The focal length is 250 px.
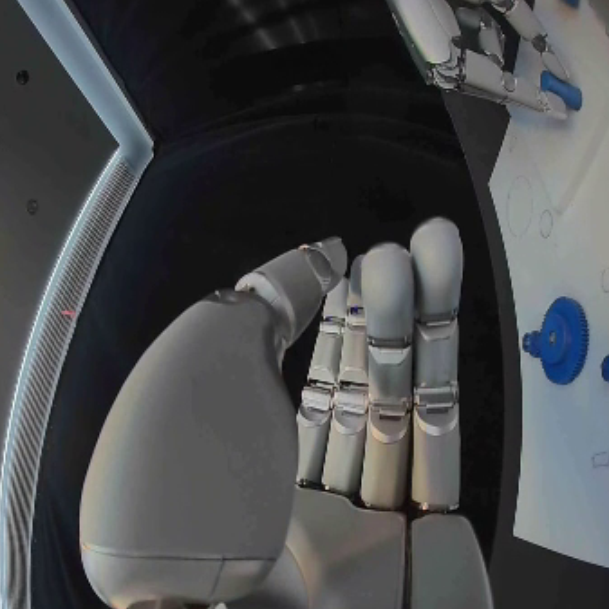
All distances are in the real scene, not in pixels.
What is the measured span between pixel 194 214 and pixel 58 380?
1.06 metres

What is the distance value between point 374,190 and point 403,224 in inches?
4.94

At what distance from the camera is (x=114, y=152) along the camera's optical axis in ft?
3.85

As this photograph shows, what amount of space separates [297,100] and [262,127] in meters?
0.19

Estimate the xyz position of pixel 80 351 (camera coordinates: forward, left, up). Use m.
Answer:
(0.861, 1.098, -0.151)

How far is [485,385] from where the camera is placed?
1.349 feet

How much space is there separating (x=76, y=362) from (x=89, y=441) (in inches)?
15.48

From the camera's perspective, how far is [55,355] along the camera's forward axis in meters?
0.82

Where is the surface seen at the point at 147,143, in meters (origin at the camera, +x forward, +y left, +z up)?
(1.369, 1.064, 0.954)

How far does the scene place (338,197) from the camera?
679mm

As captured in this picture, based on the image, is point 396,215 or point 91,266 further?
point 91,266

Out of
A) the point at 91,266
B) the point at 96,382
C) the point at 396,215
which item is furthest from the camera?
the point at 91,266

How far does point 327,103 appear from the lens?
888 mm

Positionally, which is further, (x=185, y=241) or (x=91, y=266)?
(x=91, y=266)

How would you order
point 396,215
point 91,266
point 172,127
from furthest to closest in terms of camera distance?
point 172,127 > point 91,266 > point 396,215

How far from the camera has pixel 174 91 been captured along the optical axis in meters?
1.15

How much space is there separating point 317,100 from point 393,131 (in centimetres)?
37.8

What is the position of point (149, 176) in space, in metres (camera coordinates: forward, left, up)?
(1.242, 0.927, 0.668)

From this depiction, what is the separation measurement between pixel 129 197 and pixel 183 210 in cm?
72.5

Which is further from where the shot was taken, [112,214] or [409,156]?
[112,214]

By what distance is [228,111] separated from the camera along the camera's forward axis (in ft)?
3.84

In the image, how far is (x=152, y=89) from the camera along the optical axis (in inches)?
45.58

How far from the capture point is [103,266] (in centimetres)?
104.4
